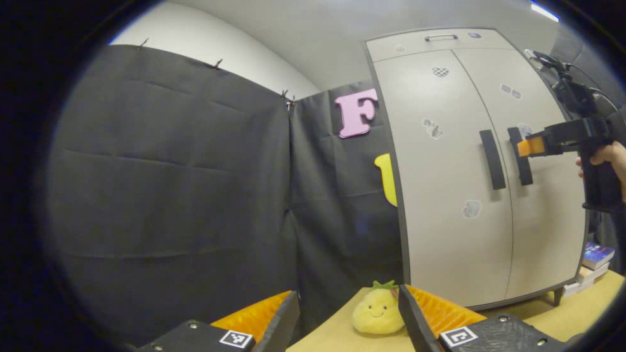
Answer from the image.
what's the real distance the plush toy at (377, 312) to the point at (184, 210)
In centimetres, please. 82.8 centimetres
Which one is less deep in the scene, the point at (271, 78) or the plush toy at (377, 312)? the plush toy at (377, 312)
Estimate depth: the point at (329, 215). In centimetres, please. 118.2 centimetres
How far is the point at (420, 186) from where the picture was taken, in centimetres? 44.5 centimetres
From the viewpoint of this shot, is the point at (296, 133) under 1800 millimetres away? yes
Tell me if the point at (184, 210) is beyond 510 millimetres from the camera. yes
